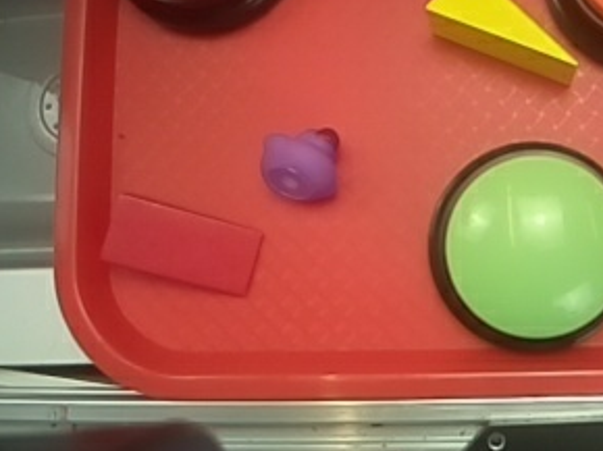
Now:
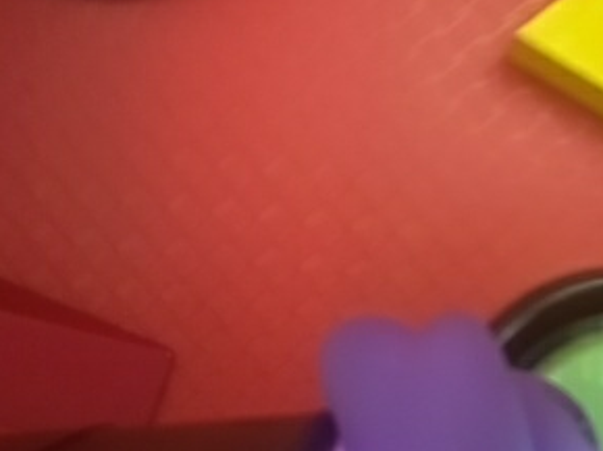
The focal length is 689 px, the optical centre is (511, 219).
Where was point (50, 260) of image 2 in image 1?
[191, 189]
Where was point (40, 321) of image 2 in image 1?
[188, 214]
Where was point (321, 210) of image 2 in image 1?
[340, 137]
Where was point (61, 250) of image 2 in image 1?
[197, 182]
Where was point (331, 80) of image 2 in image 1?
[338, 64]
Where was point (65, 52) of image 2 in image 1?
[192, 72]
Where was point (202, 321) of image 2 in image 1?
[279, 211]
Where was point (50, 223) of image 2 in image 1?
[190, 167]
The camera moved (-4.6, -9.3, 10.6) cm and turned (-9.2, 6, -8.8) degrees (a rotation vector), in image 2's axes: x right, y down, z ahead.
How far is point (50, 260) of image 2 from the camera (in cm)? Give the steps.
In image 1: (191, 189)
Lens distortion: too large to triangulate
Estimated depth ≈ 16.7 cm
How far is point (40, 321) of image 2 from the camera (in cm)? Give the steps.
In image 1: (188, 214)
Lens distortion: too large to triangulate
Estimated depth ≈ 15.7 cm
